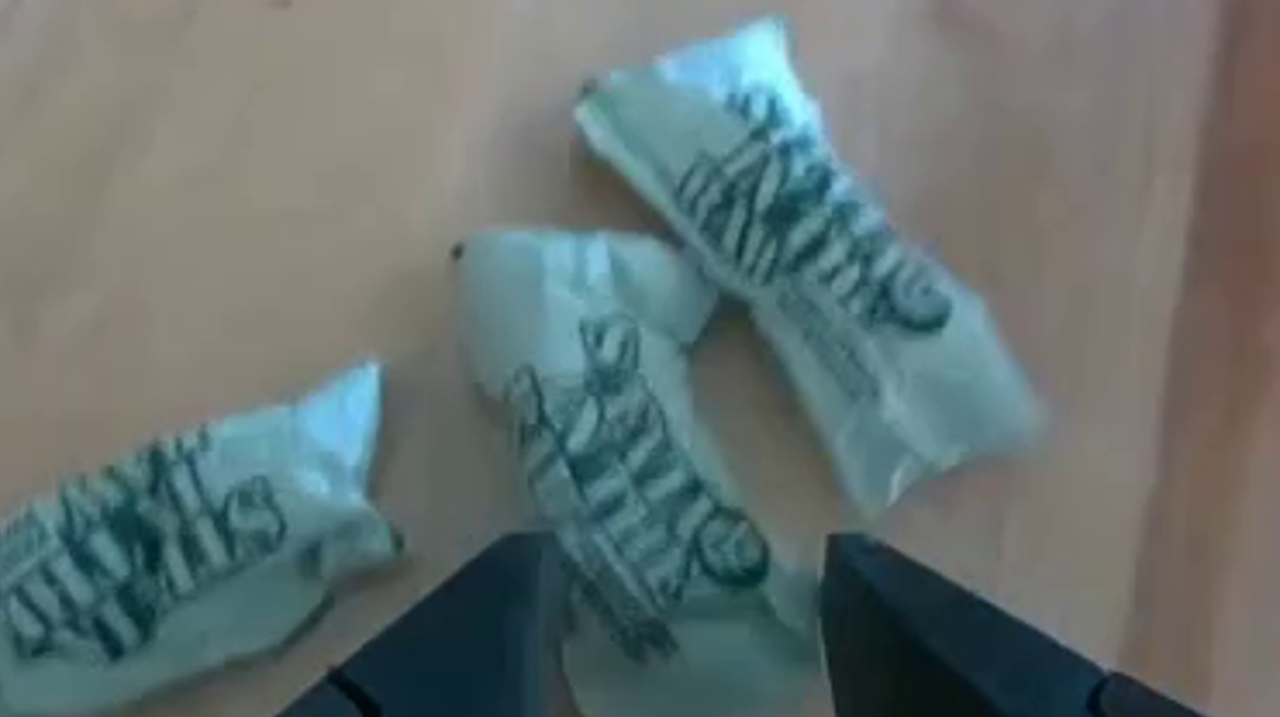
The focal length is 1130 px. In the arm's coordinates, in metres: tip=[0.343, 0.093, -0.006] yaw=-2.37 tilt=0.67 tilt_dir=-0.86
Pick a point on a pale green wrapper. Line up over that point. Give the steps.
Pale green wrapper: at (163, 567)
Going straight down, the gripper lands at: (713, 592)
Offset right in the image: about -0.051 m
Offset up in the image: about 0.001 m
Image right, in the arm's axes = (cos(yaw), sin(yaw)) = (cos(-2.37), sin(-2.37)) = (-0.717, -0.697)
Image up, in the arm's axes = (-sin(yaw), cos(yaw)) = (0.697, -0.717)
Move = offset right * image right + offset up * image up = -0.051 * (-0.717, -0.697) + 0.001 * (0.697, -0.717) = (0.037, 0.035) m
Target = tip + move = (0.343, 0.093) + (0.037, 0.035) = (0.380, 0.128) m
Distance to move = sqrt(0.037^2 + 0.035^2) = 0.051 m
Lined up to begin with (within 0.02 m)? 0.051 >= 0.02, so no
